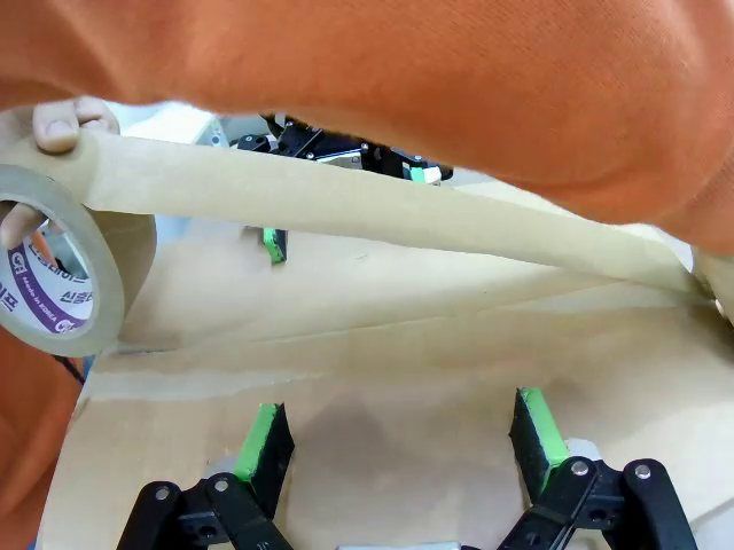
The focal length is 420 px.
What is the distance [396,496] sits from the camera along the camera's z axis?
0.130 meters

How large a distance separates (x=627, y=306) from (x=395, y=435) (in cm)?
14.6

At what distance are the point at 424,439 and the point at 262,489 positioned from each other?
66mm

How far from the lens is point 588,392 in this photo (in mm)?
155

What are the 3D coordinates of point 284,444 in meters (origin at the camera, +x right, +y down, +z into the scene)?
(-0.030, 0.059, 0.142)

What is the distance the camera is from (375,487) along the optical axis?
135 mm

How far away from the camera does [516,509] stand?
4.53 inches

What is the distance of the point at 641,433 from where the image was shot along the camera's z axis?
0.123 m

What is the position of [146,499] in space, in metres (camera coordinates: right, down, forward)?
(-0.058, 0.058, 0.089)

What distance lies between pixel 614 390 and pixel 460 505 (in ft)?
0.283

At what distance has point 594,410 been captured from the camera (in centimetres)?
14.3

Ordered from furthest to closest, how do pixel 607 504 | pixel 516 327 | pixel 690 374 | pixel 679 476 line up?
pixel 516 327, pixel 690 374, pixel 679 476, pixel 607 504

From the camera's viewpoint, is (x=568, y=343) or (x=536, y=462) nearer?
(x=536, y=462)

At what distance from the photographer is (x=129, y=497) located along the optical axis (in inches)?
5.48

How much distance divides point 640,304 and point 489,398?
0.116 meters

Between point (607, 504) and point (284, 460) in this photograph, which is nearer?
point (607, 504)

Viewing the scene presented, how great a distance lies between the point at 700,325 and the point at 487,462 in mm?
138

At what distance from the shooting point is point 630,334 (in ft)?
0.544

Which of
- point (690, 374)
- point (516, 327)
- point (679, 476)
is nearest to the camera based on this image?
point (679, 476)

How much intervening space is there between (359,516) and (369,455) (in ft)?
0.091

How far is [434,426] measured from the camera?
0.499ft

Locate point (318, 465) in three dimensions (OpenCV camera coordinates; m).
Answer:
(-0.018, 0.069, 0.144)

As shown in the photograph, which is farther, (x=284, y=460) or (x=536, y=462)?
(x=284, y=460)
